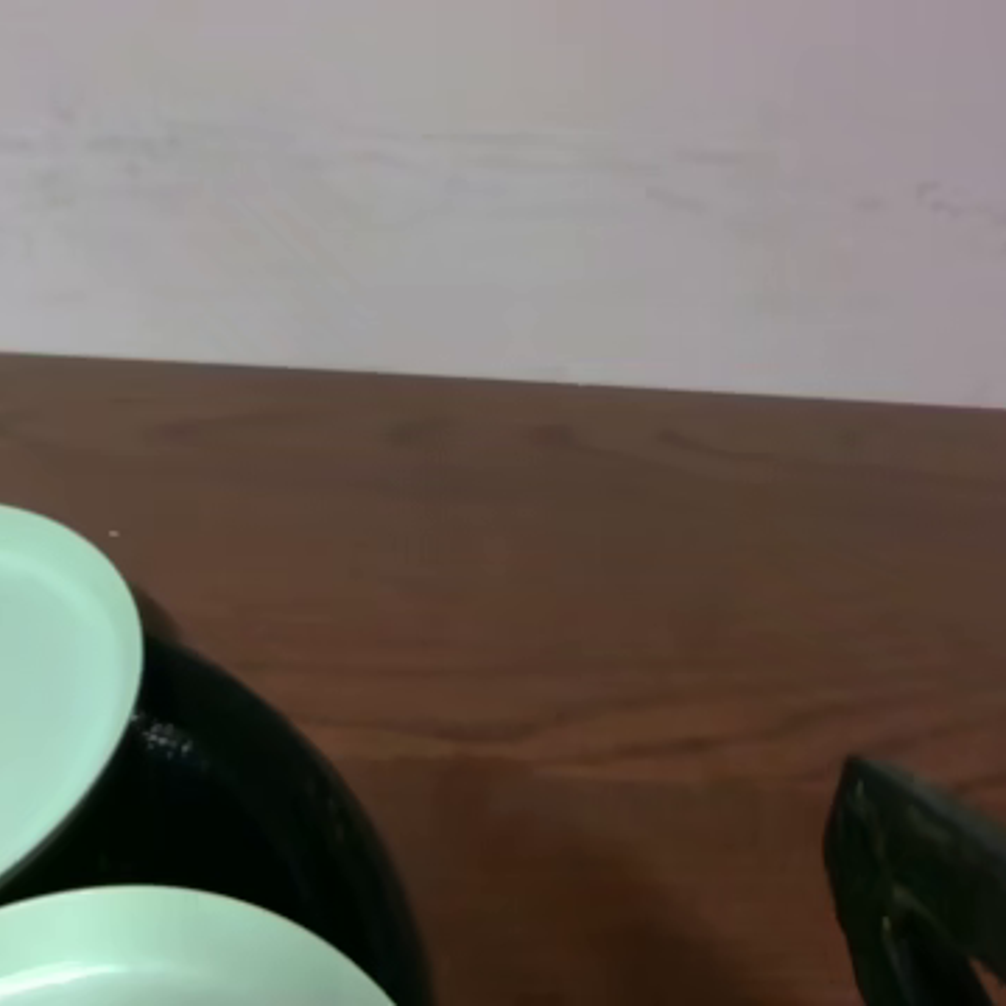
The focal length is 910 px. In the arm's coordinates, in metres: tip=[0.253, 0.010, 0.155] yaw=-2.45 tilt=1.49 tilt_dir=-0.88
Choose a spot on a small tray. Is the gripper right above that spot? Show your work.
Small tray: pixel (219, 811)
Where the gripper would land: below the image
Offset right in the image ≈ -0.048 m
Offset up in the image ≈ 0.137 m
Image right, in the arm's axes = (cos(yaw), sin(yaw)) = (cos(-2.45), sin(-2.45)) = (-0.770, -0.638)
Image up, in the arm's axes = (-sin(yaw), cos(yaw)) = (0.638, -0.770)
Move = offset right × image right + offset up × image up = -0.048 × (-0.770, -0.638) + 0.137 × (0.638, -0.770) = (0.124, -0.075) m
Goal = tip + move = (0.253, 0.010) + (0.124, -0.075) = (0.377, -0.065) m
Distance to move = √(0.124² + (-0.075)²) = 0.145 m
Lined up (within 0.02 m)? 0.145 ≥ 0.02, so no
